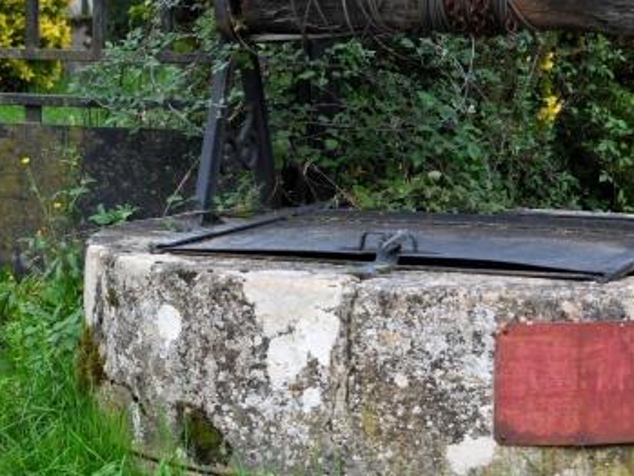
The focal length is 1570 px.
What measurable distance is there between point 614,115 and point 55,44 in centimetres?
492

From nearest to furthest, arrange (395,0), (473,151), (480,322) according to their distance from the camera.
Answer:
(480,322) < (395,0) < (473,151)

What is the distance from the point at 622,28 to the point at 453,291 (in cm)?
87

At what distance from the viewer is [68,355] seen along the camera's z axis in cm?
417

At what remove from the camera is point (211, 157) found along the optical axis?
4.16 metres

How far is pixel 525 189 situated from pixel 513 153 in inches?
11.6

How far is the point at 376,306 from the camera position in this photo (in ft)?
10.9

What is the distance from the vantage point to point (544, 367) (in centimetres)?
325

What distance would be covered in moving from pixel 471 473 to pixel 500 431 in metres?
0.11

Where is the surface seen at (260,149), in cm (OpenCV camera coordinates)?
(-16, -25, 440)

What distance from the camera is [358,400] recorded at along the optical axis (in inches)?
132

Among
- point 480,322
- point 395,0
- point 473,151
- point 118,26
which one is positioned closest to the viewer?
point 480,322

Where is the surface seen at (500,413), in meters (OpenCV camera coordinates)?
(0.38, 0.36, 3.27)

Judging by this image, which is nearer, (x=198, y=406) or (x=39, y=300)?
(x=198, y=406)

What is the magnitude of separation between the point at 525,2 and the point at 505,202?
1263 millimetres

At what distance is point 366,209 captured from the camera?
179 inches

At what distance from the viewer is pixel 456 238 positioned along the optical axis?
3.76m

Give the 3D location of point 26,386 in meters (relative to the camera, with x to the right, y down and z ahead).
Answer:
(-0.75, 0.38, 4.13)

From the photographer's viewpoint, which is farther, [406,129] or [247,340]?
[406,129]

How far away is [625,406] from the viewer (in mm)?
3271

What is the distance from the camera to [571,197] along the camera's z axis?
5.48m

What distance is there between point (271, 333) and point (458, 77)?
6.24 feet

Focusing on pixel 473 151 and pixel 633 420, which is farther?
pixel 473 151
